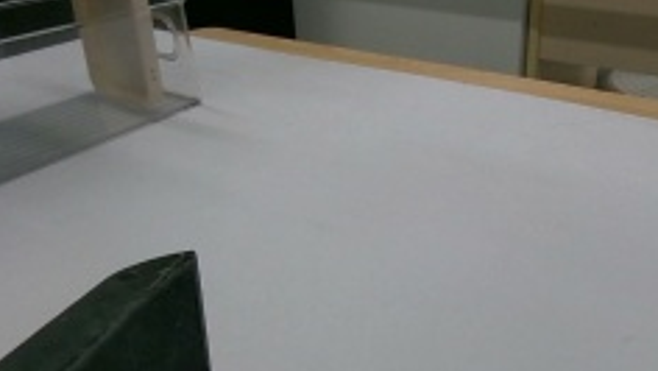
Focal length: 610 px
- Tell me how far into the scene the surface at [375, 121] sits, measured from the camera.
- The surface at [375, 121] appears at a camera distance of 41.5 cm.
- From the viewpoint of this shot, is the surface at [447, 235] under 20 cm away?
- no
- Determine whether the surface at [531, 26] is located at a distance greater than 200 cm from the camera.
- no
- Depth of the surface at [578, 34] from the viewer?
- Along the camera's viewing axis, the surface at [578, 34] is 142.8 cm out.
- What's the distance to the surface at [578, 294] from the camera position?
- The surface at [578, 294] has a depth from the camera of 23.3 cm.
